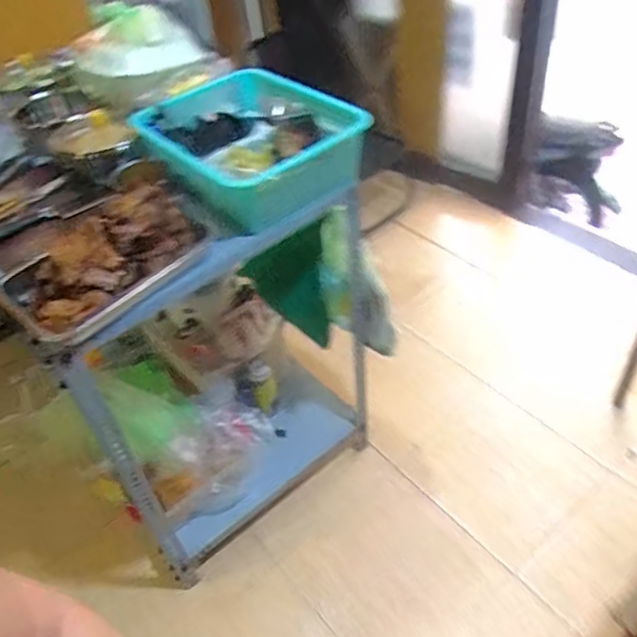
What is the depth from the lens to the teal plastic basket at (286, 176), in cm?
110.8
